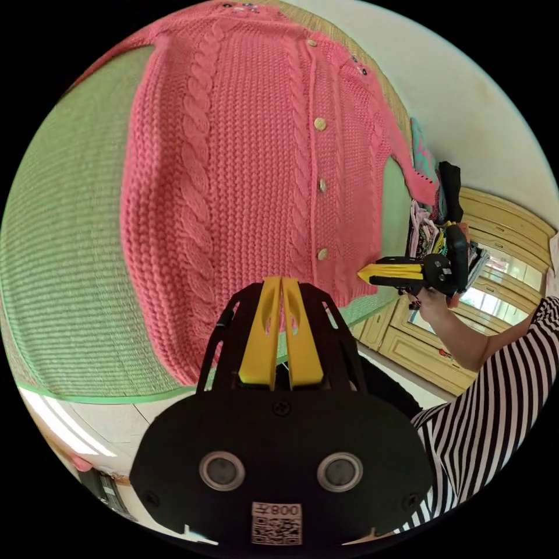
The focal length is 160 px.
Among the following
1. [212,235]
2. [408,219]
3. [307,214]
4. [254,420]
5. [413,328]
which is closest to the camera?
[254,420]

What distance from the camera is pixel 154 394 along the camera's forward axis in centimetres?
13.3

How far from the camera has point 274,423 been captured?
4.2cm

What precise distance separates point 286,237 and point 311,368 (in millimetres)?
137

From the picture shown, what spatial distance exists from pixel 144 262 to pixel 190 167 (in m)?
0.079

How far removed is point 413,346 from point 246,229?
1.520 meters

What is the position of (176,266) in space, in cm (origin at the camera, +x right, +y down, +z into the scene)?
(-8.2, -1.4, 11.4)

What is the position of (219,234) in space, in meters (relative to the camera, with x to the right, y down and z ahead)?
(-0.052, -0.043, 0.130)

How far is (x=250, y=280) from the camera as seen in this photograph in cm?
16.2

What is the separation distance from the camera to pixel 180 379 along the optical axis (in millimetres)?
141

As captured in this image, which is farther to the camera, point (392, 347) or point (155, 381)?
point (392, 347)

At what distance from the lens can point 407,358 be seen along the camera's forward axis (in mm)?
1059

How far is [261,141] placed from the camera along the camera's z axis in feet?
0.388

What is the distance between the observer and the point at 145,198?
3.11 inches

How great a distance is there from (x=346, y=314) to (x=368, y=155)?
302 millimetres

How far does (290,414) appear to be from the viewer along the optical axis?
0.147 feet

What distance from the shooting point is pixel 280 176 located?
0.144 metres

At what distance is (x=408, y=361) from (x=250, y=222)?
1.599m

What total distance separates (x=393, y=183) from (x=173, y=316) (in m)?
0.517

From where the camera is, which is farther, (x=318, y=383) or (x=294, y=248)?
(x=294, y=248)

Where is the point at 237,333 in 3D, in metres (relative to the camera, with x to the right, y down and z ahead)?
(-0.022, 0.025, 0.080)

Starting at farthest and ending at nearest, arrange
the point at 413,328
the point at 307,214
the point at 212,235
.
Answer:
1. the point at 413,328
2. the point at 307,214
3. the point at 212,235

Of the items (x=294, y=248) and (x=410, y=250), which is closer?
(x=294, y=248)
